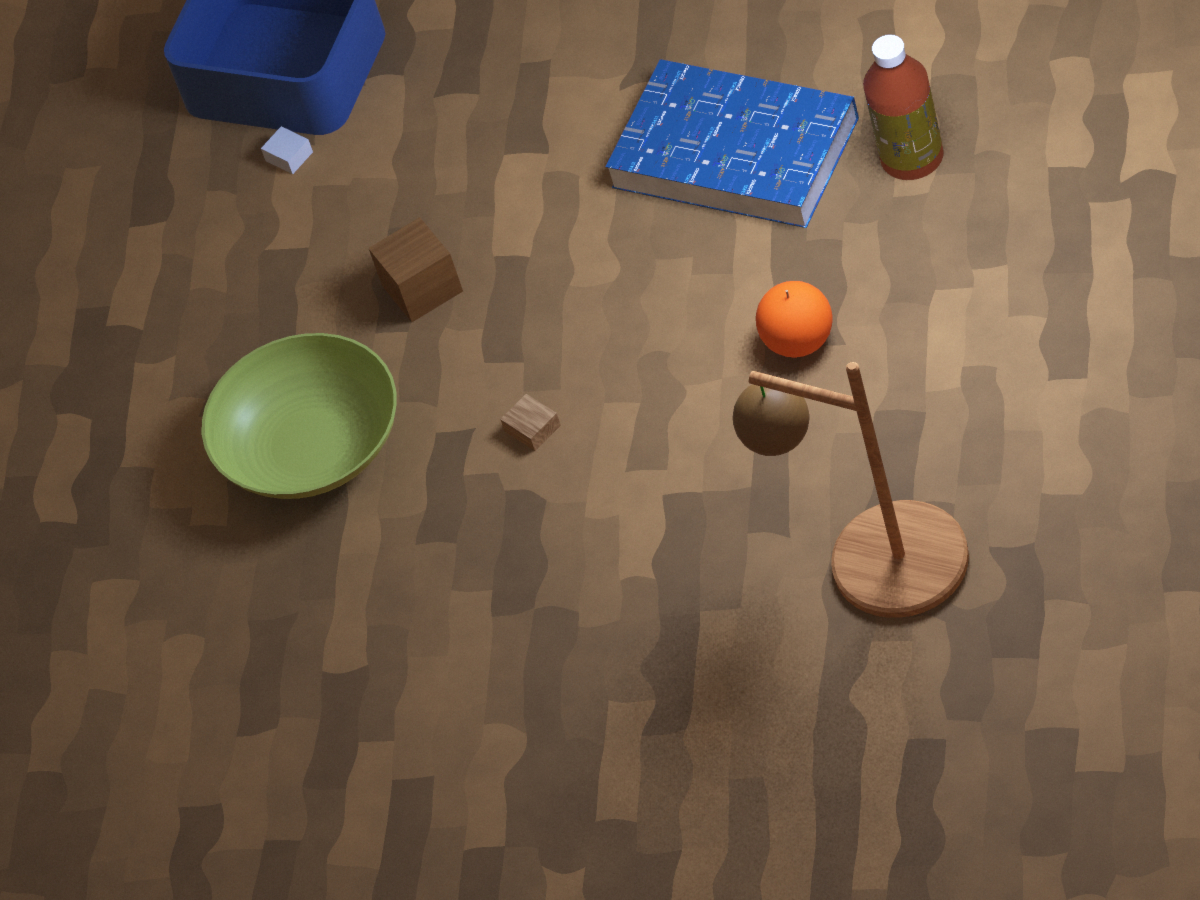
**What distance separates the bin near (x=274, y=60) from the spot at pixel (x=248, y=129), in meters? Reply in plain English.**
Straight-line distance, the bin near (x=274, y=60) to the spot at pixel (x=248, y=129): 0.09 meters.

**If I'm looking through this camera, how far away is the spot at pixel (x=279, y=442), in meters? Use a full sentence.**
From the viewpoint of this photo, the spot at pixel (x=279, y=442) is 4.65 meters away.

**The block near (x=530, y=422): more than 2.9 meters from the lens or not? Reply YES or NO.**
YES

**Camera-to-ball near (x=770, y=420) range, in meters? Use a full sentence.**
From the viewpoint of this photo, the ball near (x=770, y=420) is 4.28 meters away.

**From the camera's point of view, how much farther is the bin near (x=274, y=60) than the spot at pixel (x=1108, y=818), in meters? Use a full sentence.**
Along the optical axis, the bin near (x=274, y=60) is offset behind the spot at pixel (x=1108, y=818) by 0.73 meters.

**Find the depth of the spot at pixel (x=398, y=248). Report lengths in meters. Use a full sentence.**
The camera is separated from the spot at pixel (x=398, y=248) by 4.70 meters.

